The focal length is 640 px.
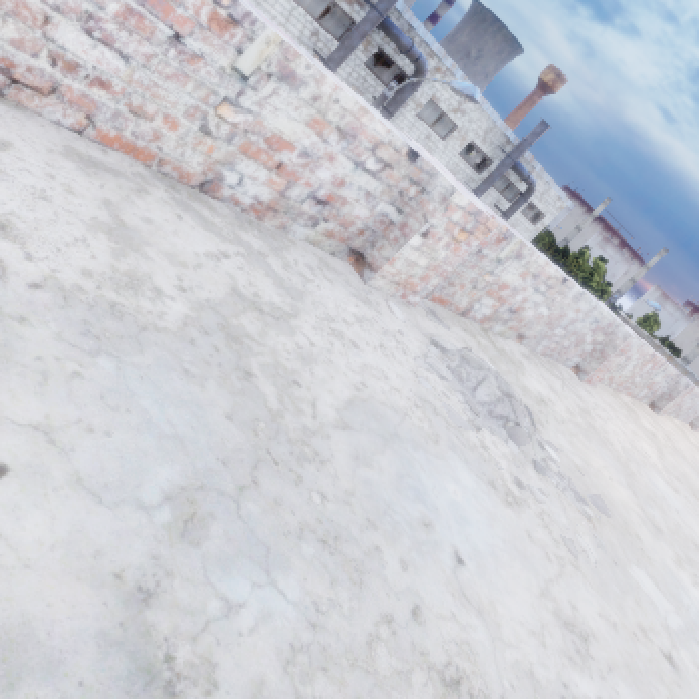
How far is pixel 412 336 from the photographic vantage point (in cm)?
385

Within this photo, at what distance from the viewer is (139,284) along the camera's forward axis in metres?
2.13

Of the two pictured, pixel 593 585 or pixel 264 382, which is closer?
pixel 264 382

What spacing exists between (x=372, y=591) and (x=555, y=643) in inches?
37.2

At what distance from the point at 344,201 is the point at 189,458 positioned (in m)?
2.18

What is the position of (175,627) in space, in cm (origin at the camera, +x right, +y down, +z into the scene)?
(-32, 52, 135)

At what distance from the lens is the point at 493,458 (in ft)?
10.9

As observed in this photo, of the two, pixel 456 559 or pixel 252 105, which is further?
pixel 252 105

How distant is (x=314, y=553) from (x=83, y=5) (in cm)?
196

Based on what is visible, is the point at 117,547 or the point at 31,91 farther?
the point at 31,91

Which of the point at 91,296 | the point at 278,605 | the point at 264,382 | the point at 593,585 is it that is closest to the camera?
the point at 278,605

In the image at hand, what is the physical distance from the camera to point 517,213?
133ft

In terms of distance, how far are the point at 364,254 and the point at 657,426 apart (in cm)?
770

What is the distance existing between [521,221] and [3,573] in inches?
1698

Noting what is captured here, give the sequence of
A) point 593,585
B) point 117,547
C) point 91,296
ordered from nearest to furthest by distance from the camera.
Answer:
point 117,547
point 91,296
point 593,585

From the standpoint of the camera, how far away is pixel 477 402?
3.77 meters

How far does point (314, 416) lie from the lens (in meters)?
2.32

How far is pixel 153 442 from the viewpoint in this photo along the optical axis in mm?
1668

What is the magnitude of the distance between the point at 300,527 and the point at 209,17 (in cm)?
191

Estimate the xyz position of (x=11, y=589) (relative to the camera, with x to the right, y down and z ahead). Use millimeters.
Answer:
(-548, 386, 1191)

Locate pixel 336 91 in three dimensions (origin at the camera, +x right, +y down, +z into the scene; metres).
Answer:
(-0.06, -1.23, 2.96)

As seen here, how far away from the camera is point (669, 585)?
394 cm

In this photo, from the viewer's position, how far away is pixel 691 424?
47.8 ft
